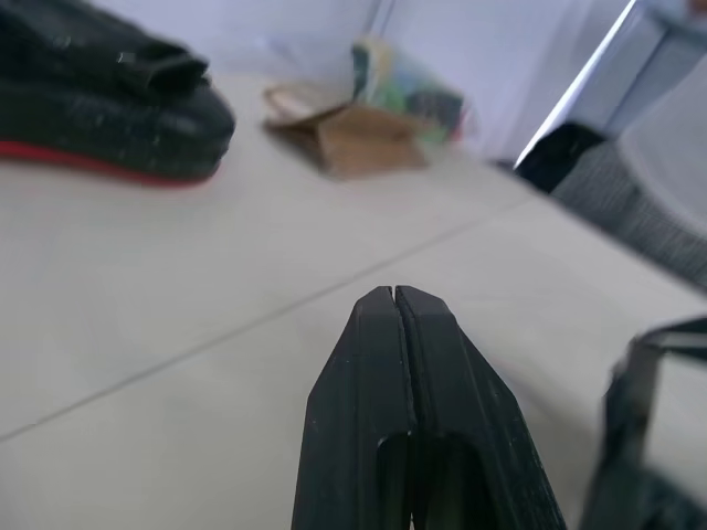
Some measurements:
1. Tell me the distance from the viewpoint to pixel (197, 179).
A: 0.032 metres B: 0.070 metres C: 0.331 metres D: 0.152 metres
C: 0.331 metres
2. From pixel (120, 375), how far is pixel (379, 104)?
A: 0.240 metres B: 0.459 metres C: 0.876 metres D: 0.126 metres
B: 0.459 metres
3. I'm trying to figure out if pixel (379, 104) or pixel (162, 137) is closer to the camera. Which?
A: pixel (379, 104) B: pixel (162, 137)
B: pixel (162, 137)
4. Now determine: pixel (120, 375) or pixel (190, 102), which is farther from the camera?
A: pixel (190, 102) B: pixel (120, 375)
A: pixel (190, 102)
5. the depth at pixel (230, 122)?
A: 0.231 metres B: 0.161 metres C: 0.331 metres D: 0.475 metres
C: 0.331 metres
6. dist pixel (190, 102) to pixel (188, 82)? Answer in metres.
0.019 metres.
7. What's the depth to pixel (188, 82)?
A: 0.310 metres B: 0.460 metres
A: 0.310 metres
